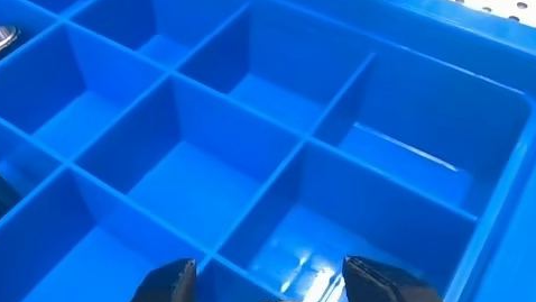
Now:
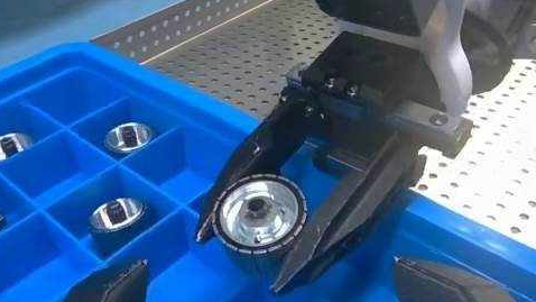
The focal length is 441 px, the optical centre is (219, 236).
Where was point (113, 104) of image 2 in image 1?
out of view
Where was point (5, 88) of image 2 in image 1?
out of view
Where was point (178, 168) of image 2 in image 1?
out of view
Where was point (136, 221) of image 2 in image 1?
[5, 46]
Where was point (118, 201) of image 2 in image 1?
out of view
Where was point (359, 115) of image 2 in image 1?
out of view
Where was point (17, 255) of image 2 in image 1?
out of view
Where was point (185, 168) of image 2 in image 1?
out of view
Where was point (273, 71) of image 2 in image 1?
out of view
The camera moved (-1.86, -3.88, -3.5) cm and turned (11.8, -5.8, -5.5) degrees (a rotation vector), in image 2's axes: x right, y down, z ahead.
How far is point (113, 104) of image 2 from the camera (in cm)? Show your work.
Match in image 1: out of view, so can't triangulate
Depth ≈ 30.2 cm
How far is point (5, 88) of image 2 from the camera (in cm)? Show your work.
Match in image 1: out of view, so can't triangulate
Depth ≈ 30.0 cm
